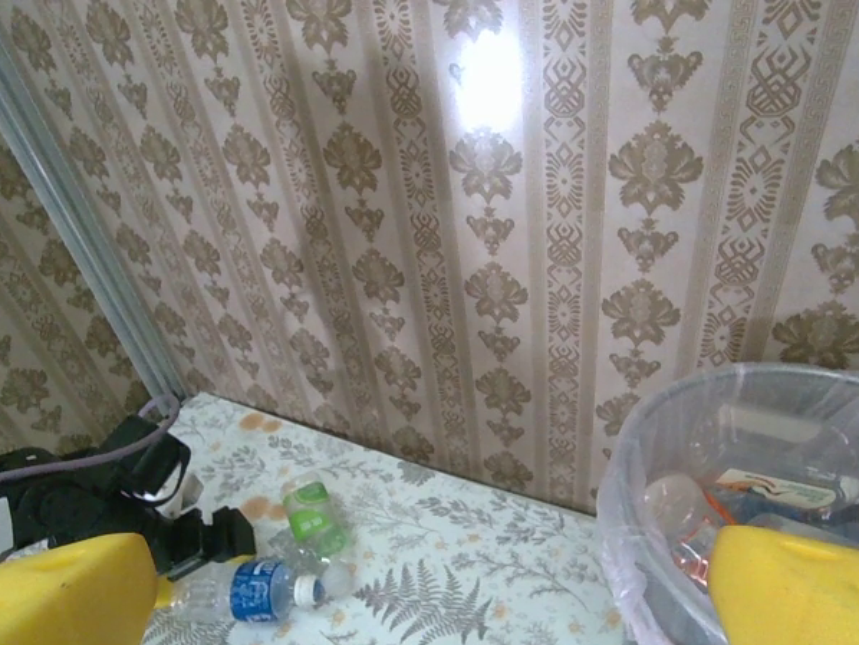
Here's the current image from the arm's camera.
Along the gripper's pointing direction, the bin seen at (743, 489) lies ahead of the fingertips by 263 millimeters.
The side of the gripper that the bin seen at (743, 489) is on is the right.
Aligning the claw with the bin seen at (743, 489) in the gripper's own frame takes 241 millimeters to the right and 205 millimeters down.
